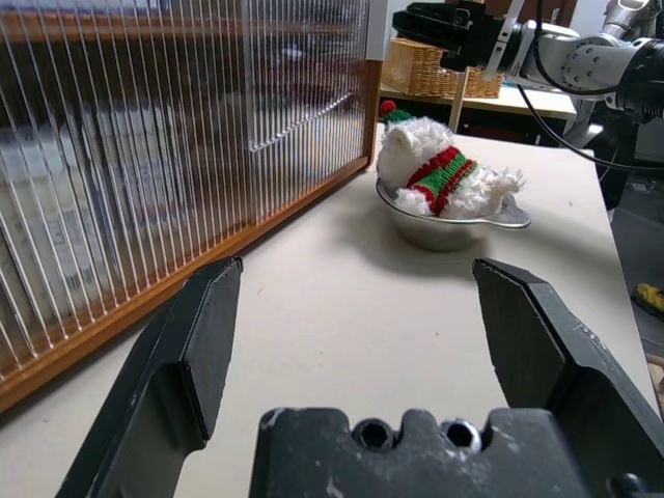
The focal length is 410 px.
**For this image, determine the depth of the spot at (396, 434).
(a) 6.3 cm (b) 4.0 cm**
(a) 6.3 cm

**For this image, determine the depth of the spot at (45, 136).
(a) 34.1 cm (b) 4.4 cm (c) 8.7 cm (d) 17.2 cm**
(d) 17.2 cm

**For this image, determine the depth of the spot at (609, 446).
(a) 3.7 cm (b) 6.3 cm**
(b) 6.3 cm

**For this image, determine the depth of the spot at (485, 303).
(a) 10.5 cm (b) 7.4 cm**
(a) 10.5 cm

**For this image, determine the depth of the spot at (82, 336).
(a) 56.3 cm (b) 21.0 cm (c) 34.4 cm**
(b) 21.0 cm

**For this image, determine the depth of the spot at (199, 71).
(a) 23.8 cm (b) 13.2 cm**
(a) 23.8 cm

